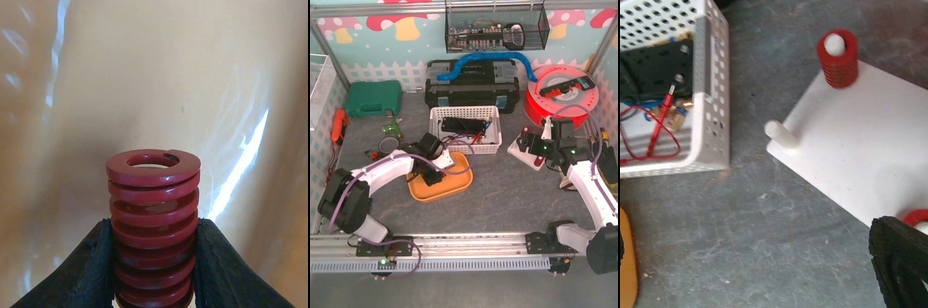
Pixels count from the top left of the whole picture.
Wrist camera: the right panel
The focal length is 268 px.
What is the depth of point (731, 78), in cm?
32.3
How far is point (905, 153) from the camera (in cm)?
21.5
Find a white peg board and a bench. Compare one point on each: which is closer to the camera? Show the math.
White peg board: at (875, 143), depth ≈ 22.6 cm
Bench: at (751, 205), depth ≈ 27.7 cm
Depths: 22.6 < 27.7
Answer: white peg board
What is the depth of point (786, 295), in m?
0.244
